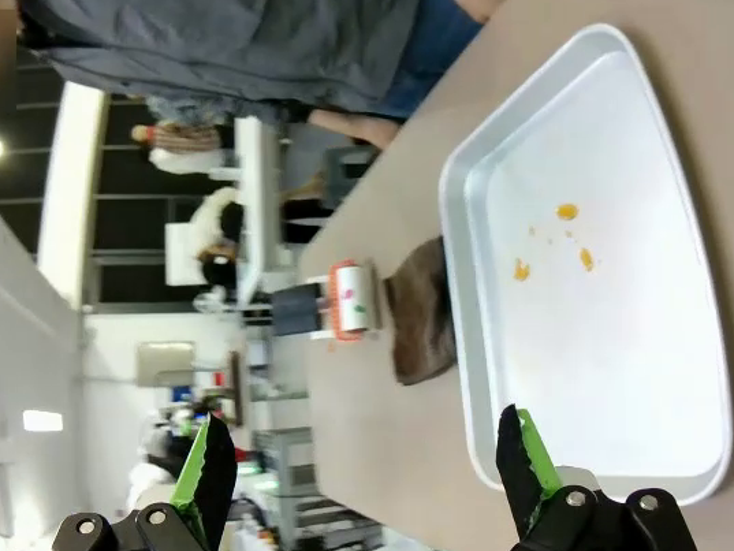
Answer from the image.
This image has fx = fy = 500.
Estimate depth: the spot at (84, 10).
approximately 51.3 cm
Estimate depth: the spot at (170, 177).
approximately 592.1 cm
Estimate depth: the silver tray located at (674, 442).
approximately 29.4 cm
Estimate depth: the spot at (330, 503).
approximately 243.5 cm
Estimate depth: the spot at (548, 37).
approximately 41.2 cm
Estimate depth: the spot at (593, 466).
approximately 36.7 cm
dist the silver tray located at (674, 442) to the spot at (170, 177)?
approximately 639.2 cm
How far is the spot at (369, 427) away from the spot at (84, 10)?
approximately 78.4 cm
